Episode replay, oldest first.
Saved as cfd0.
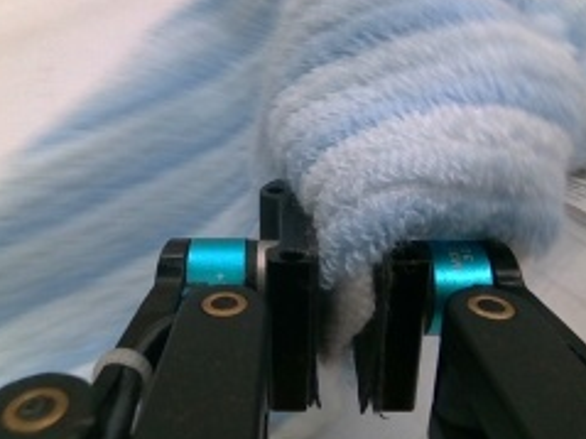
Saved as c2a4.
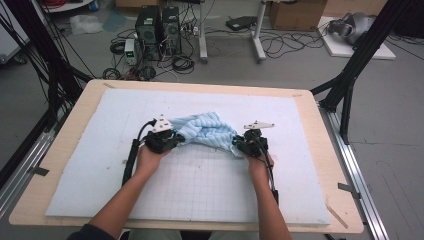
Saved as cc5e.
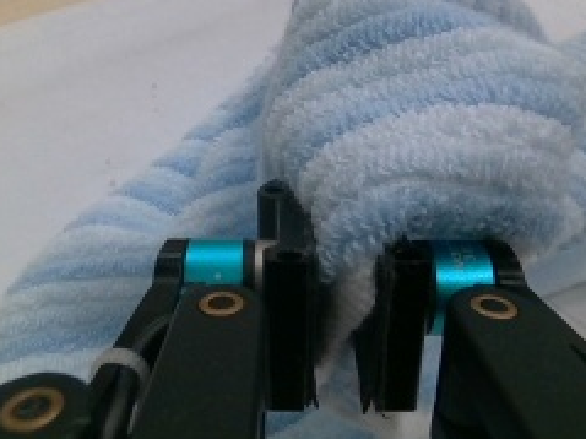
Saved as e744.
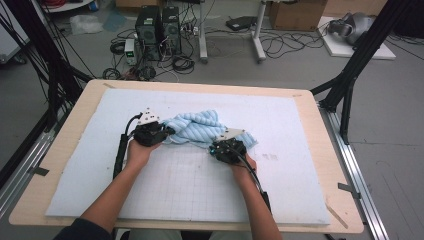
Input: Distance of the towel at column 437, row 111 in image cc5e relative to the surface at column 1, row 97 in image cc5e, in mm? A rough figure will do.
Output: about 204 mm
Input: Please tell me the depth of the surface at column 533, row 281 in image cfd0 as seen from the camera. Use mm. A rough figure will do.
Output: about 163 mm
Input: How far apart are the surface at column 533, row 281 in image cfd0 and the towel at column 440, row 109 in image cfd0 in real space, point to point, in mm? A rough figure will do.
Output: about 94 mm
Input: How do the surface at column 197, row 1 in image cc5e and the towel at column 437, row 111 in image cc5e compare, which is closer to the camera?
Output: the towel at column 437, row 111 in image cc5e
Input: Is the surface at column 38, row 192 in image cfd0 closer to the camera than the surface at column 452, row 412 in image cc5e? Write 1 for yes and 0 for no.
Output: 0
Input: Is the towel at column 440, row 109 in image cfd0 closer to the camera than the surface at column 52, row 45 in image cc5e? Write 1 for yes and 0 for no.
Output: 1
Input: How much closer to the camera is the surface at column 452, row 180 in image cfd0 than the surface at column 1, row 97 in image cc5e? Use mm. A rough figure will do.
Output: 136 mm
